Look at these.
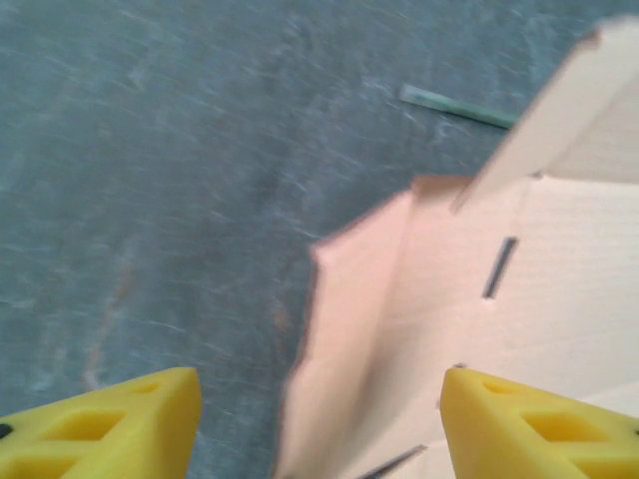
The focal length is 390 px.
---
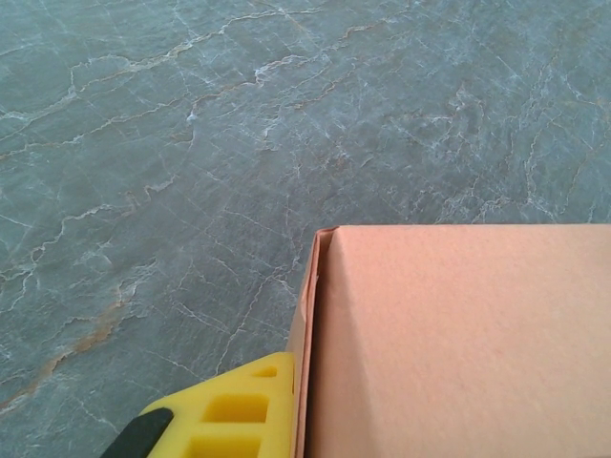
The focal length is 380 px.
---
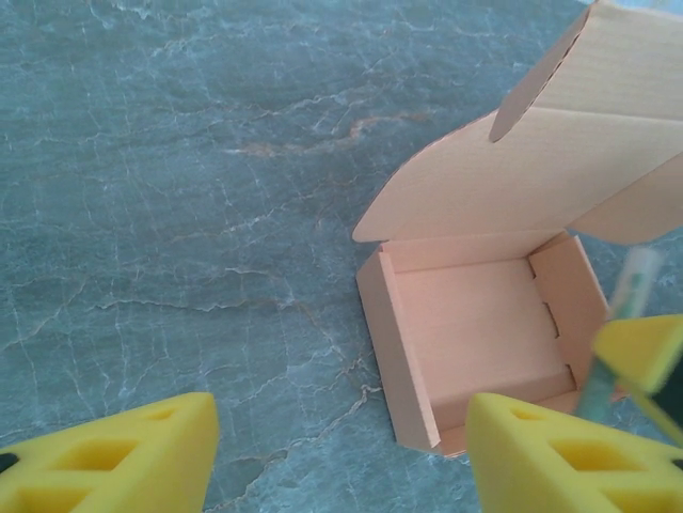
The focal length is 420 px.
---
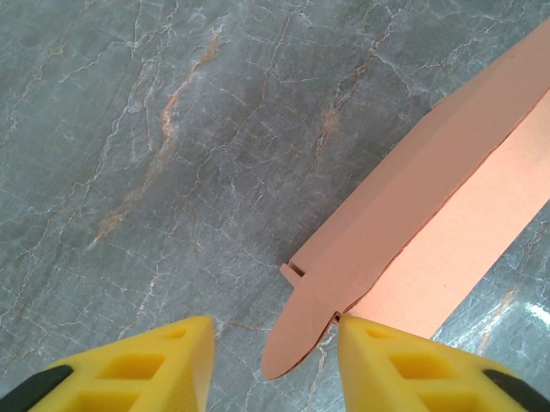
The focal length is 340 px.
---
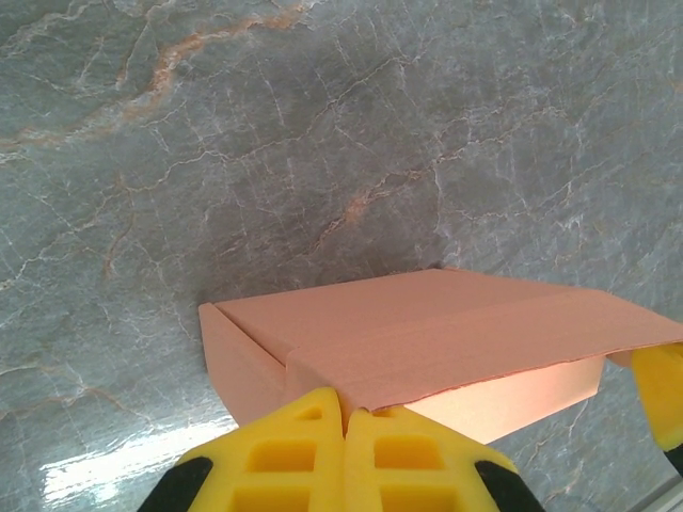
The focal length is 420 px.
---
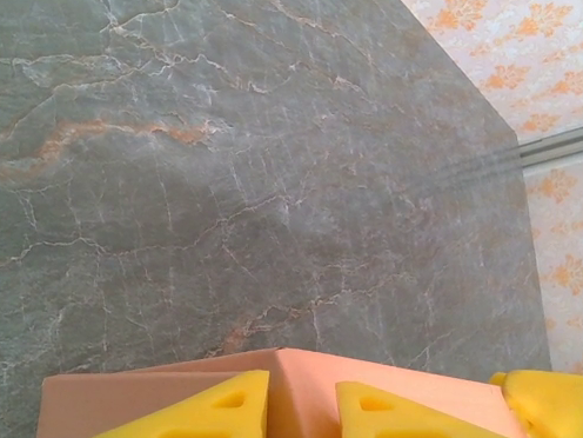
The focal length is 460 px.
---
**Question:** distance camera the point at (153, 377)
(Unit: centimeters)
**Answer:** about 12.0 cm

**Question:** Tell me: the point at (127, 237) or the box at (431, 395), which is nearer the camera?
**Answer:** the box at (431, 395)

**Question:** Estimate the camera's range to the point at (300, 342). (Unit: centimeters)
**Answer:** about 25.1 cm

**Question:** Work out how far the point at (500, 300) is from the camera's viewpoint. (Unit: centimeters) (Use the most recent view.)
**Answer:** about 50.4 cm

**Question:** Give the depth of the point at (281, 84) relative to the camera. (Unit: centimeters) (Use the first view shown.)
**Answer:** about 31.5 cm

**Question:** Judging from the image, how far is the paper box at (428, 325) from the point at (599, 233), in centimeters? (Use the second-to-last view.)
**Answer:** about 29.6 cm

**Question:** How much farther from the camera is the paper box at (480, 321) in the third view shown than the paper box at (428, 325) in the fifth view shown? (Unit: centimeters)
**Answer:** 14.5 cm

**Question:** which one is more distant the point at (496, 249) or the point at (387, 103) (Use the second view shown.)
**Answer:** the point at (387, 103)

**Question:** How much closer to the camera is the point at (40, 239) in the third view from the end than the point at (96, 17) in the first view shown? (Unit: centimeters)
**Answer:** 7.9 cm

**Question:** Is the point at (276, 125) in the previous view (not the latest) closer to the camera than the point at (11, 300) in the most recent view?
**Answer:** no

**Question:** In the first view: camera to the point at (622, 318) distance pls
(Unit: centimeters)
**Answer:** about 15.5 cm

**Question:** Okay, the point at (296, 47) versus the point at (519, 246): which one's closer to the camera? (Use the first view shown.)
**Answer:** the point at (519, 246)

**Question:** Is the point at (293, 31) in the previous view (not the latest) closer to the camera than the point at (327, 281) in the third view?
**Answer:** yes

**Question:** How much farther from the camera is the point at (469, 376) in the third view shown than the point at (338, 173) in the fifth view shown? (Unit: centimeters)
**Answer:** 3.8 cm

